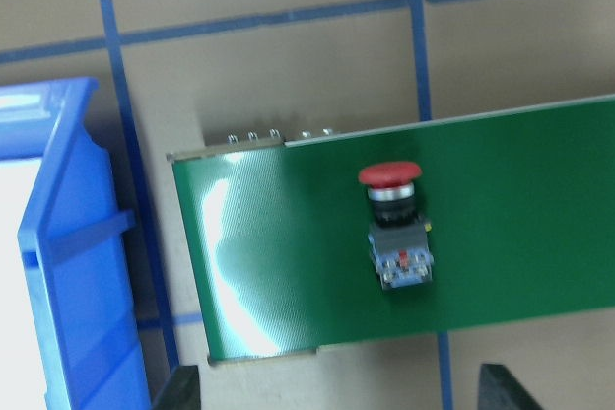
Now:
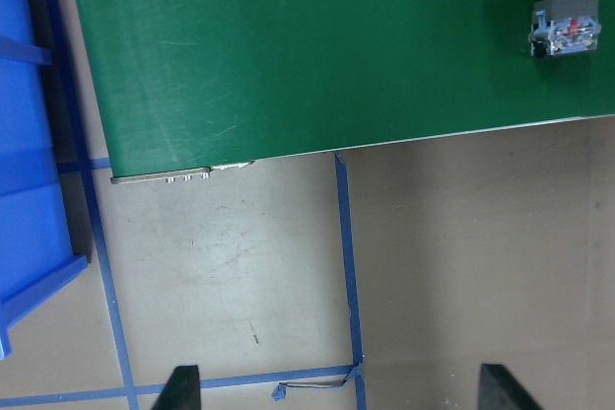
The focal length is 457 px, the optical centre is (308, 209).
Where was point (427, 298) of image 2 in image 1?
out of view
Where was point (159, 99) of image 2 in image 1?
[262, 281]
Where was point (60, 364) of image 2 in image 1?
out of view
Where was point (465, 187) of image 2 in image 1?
[576, 338]
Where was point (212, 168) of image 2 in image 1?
[318, 351]
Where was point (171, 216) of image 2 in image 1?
[257, 372]
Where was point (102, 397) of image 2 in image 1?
out of view
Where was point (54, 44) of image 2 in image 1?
[137, 201]
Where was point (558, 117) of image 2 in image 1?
out of view
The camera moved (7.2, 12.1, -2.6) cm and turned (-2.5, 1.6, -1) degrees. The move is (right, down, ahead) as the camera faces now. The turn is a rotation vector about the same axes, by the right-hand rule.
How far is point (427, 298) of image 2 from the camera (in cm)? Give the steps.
In image 1: out of view, so can't triangulate
Estimated depth ≈ 46.1 cm
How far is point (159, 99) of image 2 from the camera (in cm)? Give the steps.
In image 1: (262, 281)
Lens distortion: small
Without the rotation = (262, 281) rotated by (2.5, -1.6, 1) degrees = (248, 260)
Parallax in y = 260 − 99 = 161 px
Pixels from centre = 260 − 209 = 51 px
Depth = (focal length × move down − pixels from centre × move ahead) / parallax = (457 × 12.1 − 51 × (-2.6)) / 161 = (5529.7 − (-132.6)) / 161 = 5662.3 / 161 = 35.2 cm
